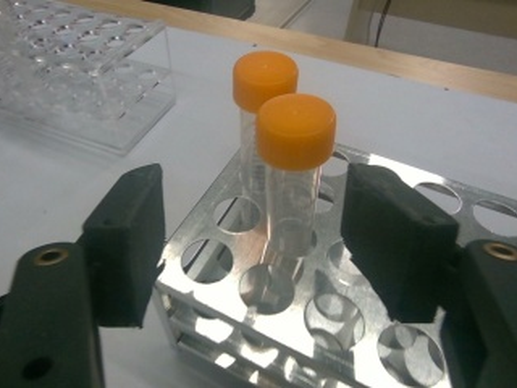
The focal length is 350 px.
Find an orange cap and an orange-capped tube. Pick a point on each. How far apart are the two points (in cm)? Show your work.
Orange cap: at (265, 70), depth ~ 10.9 cm
Orange-capped tube: at (296, 117), depth ~ 8.9 cm
Gap in the image plane ~ 2.0 cm
Depth gap = 10.9 - 8.9 = 2.0 cm
Total distance = sqrt(gap in the image plane**2 + depth gap**2) = sqrt(2.0**2 + 2.0**2) = 2.8 cm
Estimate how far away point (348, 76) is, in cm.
35.2
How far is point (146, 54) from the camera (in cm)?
37.4
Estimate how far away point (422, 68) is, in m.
0.405
